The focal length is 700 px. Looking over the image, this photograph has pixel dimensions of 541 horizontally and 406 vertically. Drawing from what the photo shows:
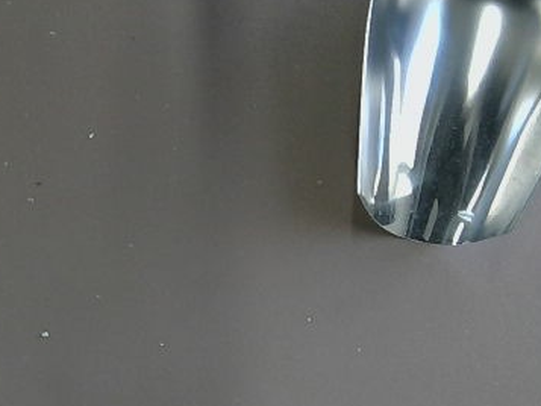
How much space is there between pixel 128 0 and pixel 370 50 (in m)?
0.119

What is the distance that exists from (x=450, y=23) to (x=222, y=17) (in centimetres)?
10.3

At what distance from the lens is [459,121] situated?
0.311 m

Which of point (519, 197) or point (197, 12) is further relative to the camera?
point (197, 12)

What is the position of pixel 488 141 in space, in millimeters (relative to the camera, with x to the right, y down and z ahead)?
(94, -26, 308)

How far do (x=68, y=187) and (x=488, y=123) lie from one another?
0.192 metres

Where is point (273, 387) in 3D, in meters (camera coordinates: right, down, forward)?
(0.001, 0.085, 0.320)

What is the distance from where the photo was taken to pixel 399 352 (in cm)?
32.0

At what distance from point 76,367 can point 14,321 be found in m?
0.037

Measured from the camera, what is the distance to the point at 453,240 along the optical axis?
313mm

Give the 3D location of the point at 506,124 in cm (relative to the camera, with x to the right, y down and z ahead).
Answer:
(10.1, -3.3, 30.6)

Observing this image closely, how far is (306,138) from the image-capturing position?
0.329 m

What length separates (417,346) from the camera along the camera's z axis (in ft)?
1.050

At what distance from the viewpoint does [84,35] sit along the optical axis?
33.5cm

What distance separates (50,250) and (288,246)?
4.42 inches

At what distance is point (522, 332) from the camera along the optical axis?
32.0 centimetres

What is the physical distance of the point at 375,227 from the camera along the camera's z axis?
32.5 cm

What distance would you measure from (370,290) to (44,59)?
0.188m

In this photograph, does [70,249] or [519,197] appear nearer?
[519,197]

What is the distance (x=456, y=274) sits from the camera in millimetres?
323
